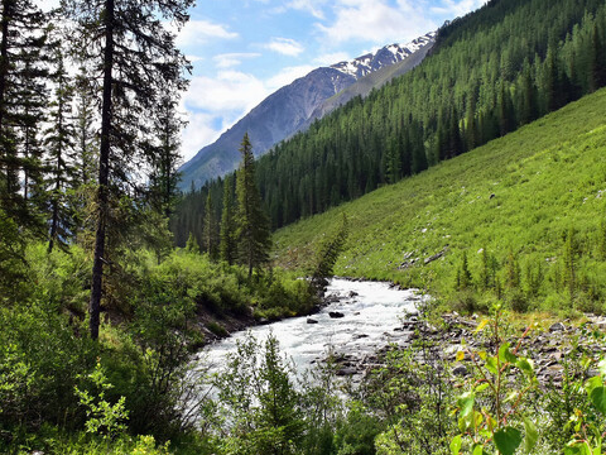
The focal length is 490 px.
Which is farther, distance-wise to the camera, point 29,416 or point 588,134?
point 588,134

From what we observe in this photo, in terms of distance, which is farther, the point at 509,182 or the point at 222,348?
the point at 509,182

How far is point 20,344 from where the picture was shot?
10871 mm

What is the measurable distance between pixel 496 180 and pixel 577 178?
13.6 meters

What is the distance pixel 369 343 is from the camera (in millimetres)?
22767

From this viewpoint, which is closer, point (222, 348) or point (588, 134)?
point (222, 348)

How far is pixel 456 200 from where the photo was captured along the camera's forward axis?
179 ft

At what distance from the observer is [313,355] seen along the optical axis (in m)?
21.3

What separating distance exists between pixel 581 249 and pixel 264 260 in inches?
939

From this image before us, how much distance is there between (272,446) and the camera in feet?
30.6

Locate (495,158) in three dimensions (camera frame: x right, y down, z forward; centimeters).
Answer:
(2621, -933, 6422)

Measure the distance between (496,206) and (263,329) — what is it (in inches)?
1062

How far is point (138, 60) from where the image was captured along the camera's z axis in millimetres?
14446

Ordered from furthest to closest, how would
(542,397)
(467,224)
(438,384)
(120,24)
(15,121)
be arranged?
1. (467,224)
2. (15,121)
3. (120,24)
4. (438,384)
5. (542,397)

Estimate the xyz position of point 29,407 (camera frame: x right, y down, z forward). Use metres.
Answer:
(-5.62, 3.74, 10.88)

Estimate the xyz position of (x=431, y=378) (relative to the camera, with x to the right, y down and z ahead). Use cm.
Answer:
(220, 255, 820)

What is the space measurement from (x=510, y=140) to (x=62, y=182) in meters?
62.5

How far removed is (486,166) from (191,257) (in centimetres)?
4294

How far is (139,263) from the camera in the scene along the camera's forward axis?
91.4 ft

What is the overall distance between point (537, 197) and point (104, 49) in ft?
123

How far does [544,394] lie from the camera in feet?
19.2

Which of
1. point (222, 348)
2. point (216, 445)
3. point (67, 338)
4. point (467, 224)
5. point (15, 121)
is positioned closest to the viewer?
point (216, 445)

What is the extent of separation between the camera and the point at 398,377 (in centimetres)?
944
